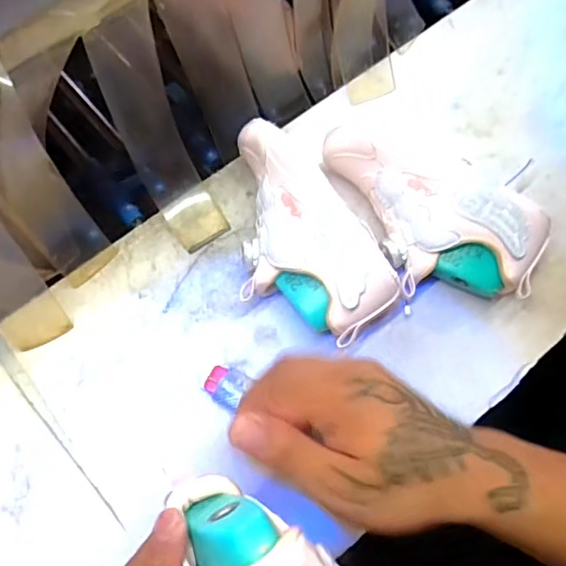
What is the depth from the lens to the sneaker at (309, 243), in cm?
43.8
